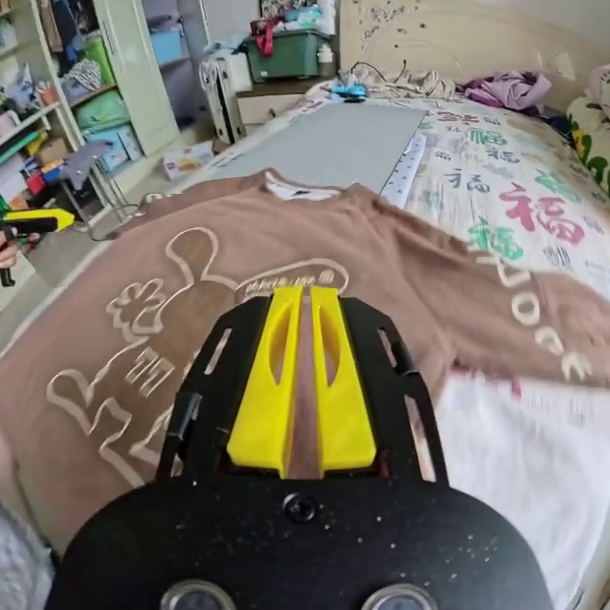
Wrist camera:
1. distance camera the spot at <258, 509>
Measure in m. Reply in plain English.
The estimated depth of the spot at <258, 509> from the camera is 0.045 meters.
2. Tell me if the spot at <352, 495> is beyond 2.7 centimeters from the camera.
Yes
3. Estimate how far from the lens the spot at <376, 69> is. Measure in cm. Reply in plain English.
Measured from the camera, the spot at <376, 69> is 109.5 centimeters away.
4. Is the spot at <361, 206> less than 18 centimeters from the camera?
No
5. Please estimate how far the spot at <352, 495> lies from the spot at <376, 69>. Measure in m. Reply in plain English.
Measured point to point, the spot at <352, 495> and the spot at <376, 69> are 1.668 meters apart.
